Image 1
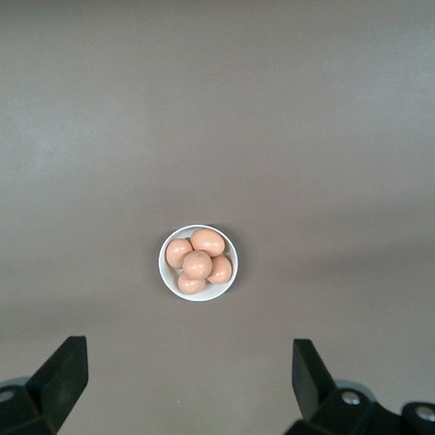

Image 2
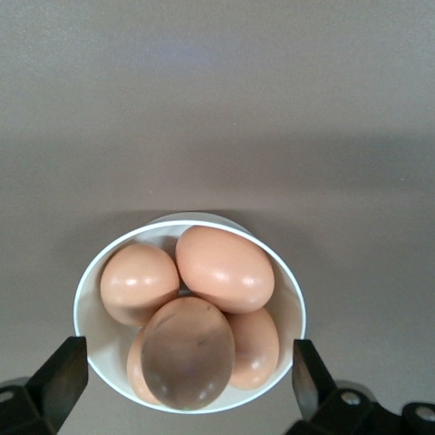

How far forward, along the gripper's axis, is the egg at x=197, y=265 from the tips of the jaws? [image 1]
Along the tool axis, the egg at x=197, y=265 sits beyond the tool tip by 13.3 in.
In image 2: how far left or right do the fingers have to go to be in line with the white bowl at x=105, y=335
The horizontal offset in the image from the tool tip to the white bowl at x=105, y=335 is 2.0 in to the left.
